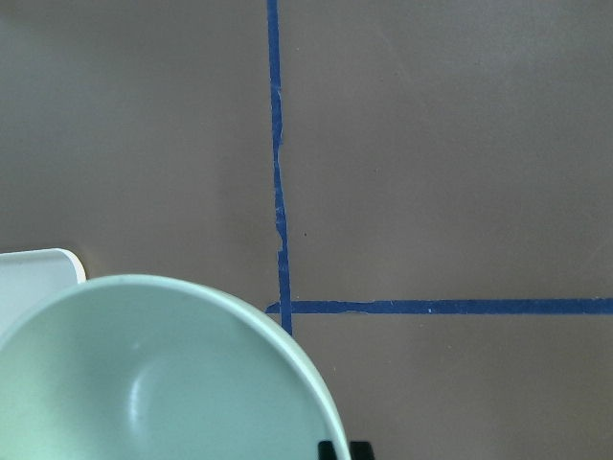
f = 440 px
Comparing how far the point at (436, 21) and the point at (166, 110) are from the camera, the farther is the point at (166, 110).
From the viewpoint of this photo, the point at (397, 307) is 12.7in away.
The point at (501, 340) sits 11.6in from the camera.
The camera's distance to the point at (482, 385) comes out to 11.7in.
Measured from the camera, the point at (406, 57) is 12.8in away.
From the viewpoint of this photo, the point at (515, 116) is 11.6in away.
